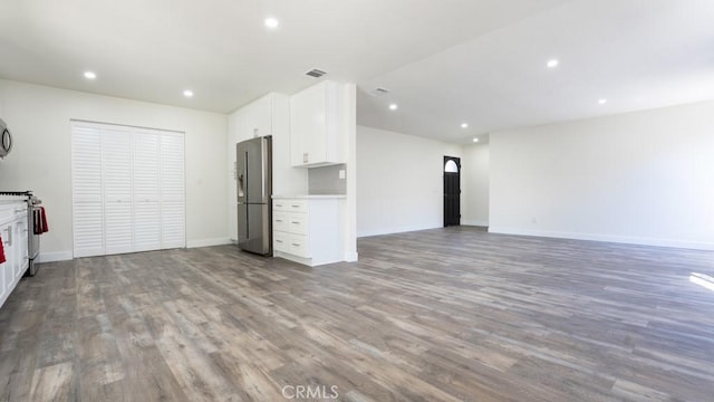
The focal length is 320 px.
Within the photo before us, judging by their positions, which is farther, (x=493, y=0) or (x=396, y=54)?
(x=396, y=54)

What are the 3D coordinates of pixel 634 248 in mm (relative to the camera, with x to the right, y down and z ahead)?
(4896, 837, 5598)

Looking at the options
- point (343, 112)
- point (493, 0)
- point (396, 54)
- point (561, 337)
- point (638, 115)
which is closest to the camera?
point (561, 337)

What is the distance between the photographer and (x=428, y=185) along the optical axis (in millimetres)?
9109

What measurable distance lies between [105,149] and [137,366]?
4742 mm

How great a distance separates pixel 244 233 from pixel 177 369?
3.73 metres

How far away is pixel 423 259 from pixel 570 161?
4650 mm

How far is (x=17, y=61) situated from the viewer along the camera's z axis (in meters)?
3.79

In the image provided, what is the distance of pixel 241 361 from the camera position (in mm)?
1795

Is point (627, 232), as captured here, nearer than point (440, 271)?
No

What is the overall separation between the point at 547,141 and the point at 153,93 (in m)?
7.89

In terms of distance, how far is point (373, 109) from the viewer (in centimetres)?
604

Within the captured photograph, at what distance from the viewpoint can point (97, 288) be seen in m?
3.25

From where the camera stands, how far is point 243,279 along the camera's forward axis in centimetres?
357

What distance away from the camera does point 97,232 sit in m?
5.02

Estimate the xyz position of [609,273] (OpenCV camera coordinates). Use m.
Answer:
(3.05, 0.87, 3.82)

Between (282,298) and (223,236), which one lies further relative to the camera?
(223,236)

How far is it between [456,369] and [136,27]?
3886mm

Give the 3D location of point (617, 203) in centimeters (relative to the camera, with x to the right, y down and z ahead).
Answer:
(523, 6, 636)

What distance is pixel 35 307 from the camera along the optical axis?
8.75 ft

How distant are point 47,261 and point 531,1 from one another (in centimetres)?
675

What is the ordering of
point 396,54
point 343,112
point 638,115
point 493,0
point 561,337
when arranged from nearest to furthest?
1. point 561,337
2. point 493,0
3. point 396,54
4. point 343,112
5. point 638,115

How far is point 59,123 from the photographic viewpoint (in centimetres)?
474
